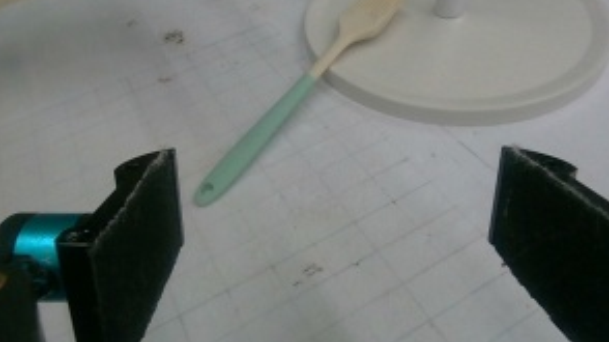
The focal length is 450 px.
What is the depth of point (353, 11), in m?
0.317
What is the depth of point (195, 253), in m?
0.226
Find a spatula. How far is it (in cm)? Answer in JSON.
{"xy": [365, 19], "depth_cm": 30.8}
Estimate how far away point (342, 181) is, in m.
0.246
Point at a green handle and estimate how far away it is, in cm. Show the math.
Position in the image: (251, 144)
Edge pixels: (197, 204), (311, 77)
Apparent size = √((311 - 197)² + (204 - 77)²) = 171 px
True size ≈ 10.6 cm
Distance = focal length × true size / apparent size = 450 × 10.6 / 171 = 27.9 cm
